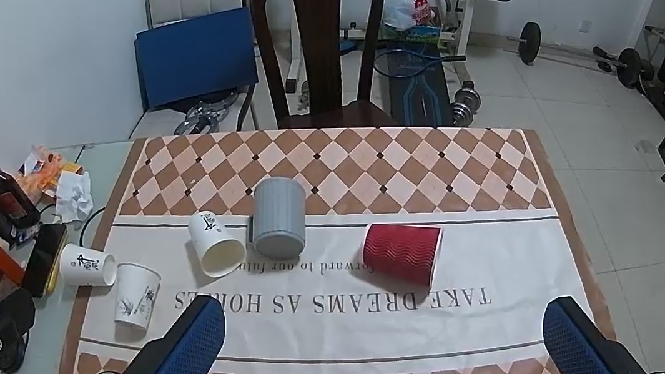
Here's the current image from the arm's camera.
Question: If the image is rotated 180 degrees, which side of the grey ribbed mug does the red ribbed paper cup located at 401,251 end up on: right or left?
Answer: Left

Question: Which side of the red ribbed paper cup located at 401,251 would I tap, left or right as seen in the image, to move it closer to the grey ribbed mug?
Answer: Right

